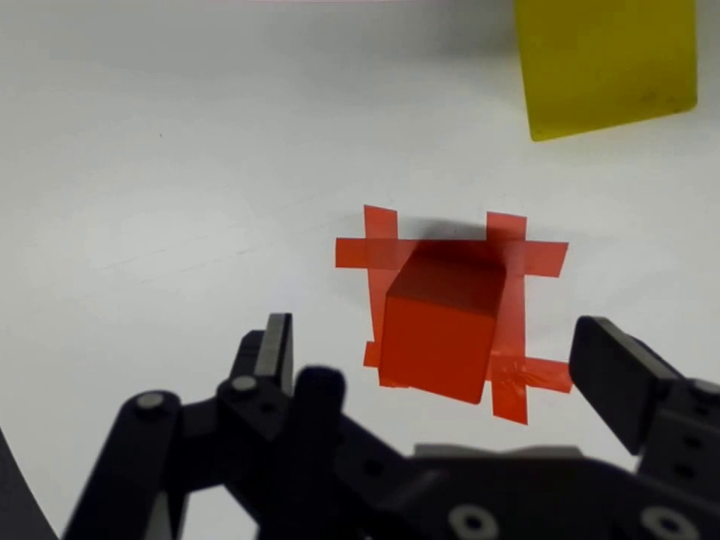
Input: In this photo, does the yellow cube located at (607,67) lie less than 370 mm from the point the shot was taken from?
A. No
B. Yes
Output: B. Yes
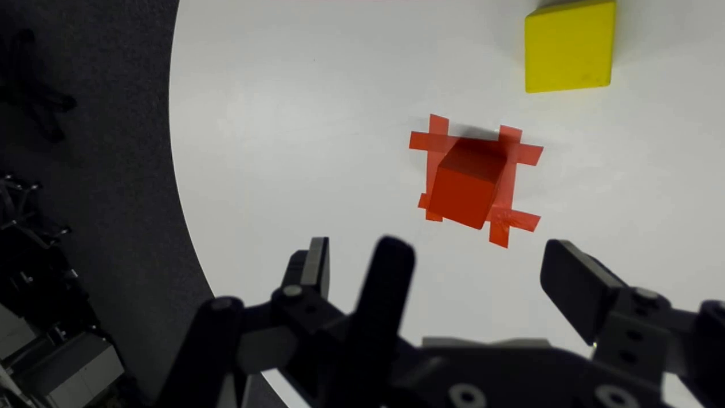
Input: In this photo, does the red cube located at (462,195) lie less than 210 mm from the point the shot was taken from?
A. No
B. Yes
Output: A. No
